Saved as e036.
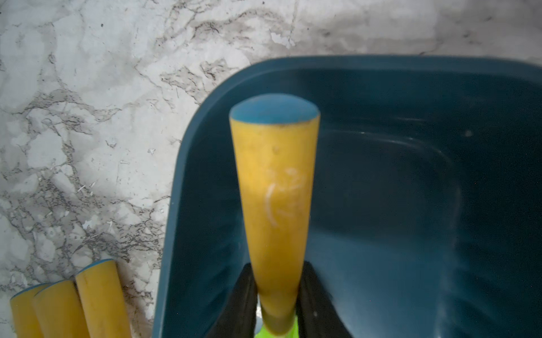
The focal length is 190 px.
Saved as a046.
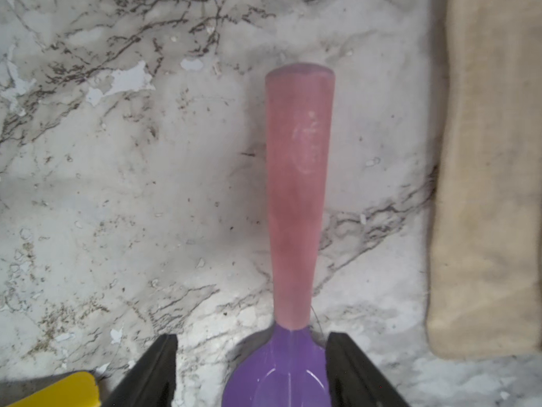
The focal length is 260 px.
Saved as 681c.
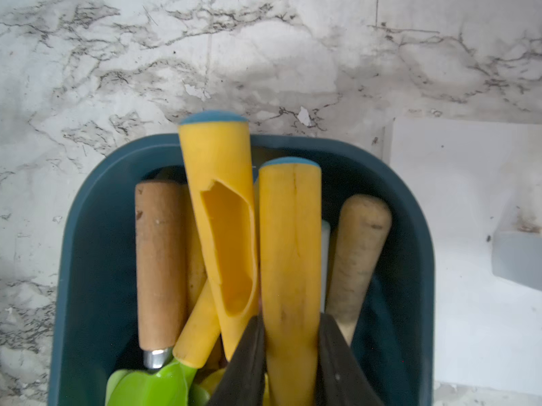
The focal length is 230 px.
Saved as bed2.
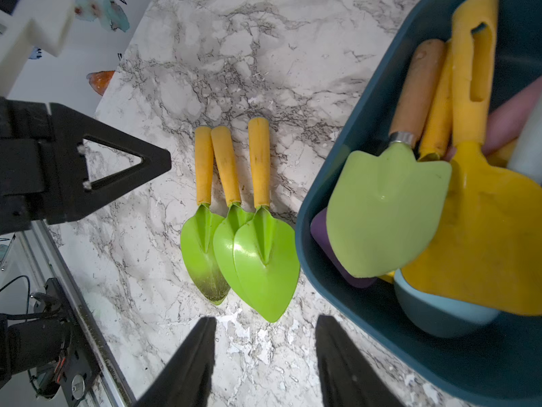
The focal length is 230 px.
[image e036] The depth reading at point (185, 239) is 3.6 inches.
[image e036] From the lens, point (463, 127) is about 3.8 inches away.
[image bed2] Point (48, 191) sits 4.7 inches from the camera.
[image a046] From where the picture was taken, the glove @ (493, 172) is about 5.3 inches away.
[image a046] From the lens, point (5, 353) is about 5.1 inches away.
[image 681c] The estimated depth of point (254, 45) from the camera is 6.7 inches.
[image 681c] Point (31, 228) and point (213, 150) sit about 8.1 inches from each other.
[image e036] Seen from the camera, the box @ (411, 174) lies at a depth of 4.7 inches.
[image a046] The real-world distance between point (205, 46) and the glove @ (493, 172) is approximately 5.7 inches.
